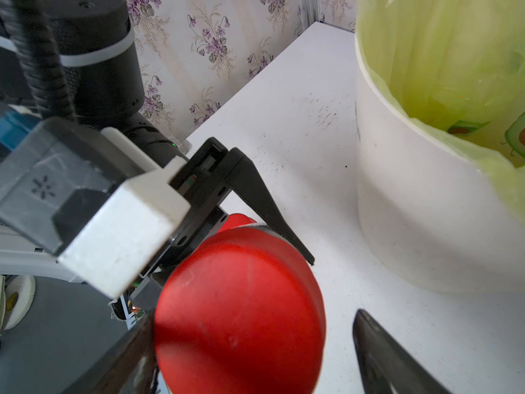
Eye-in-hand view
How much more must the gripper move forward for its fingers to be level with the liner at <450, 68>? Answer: 22.5 centimeters
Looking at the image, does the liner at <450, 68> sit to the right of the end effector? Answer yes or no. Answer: Yes
